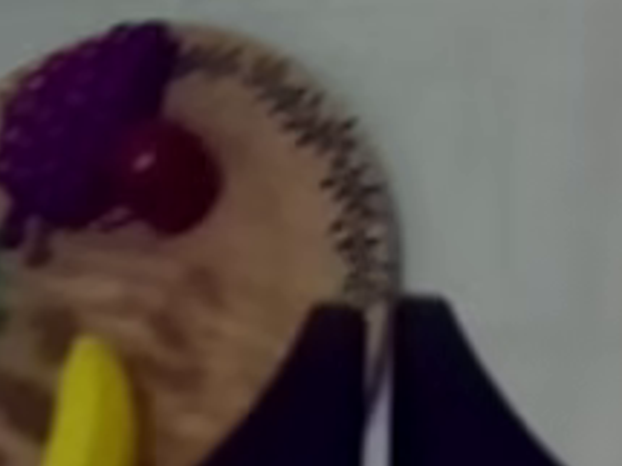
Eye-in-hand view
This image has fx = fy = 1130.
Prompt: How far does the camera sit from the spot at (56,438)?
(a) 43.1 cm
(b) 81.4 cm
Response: a

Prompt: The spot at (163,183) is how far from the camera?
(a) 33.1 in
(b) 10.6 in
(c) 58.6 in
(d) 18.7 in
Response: d

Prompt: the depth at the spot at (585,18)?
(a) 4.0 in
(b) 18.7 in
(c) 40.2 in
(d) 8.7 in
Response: b

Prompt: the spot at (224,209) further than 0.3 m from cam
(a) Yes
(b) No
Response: a

